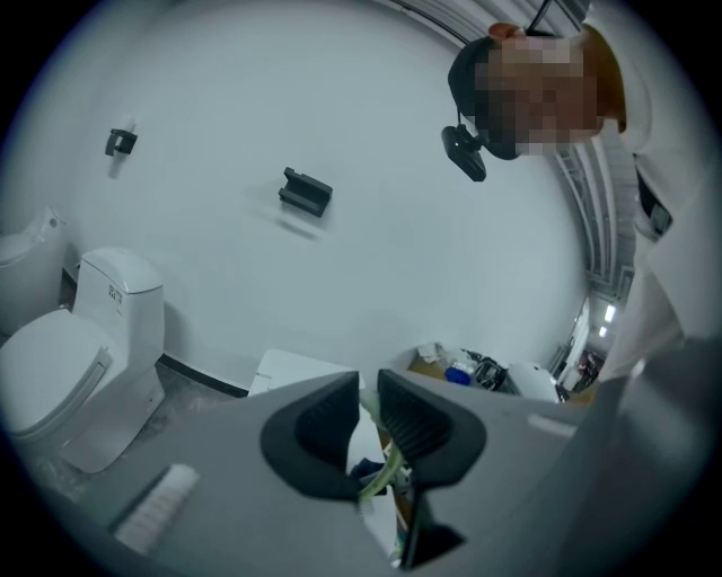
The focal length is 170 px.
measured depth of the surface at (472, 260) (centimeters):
79.1
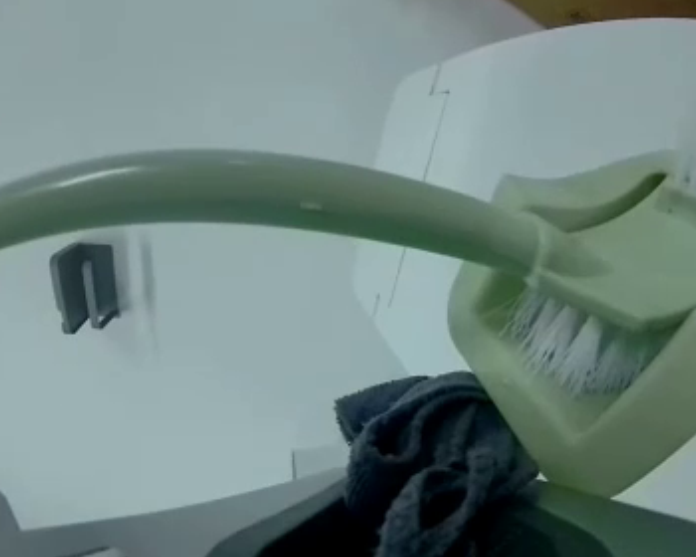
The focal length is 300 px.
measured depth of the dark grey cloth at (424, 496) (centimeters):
6.5
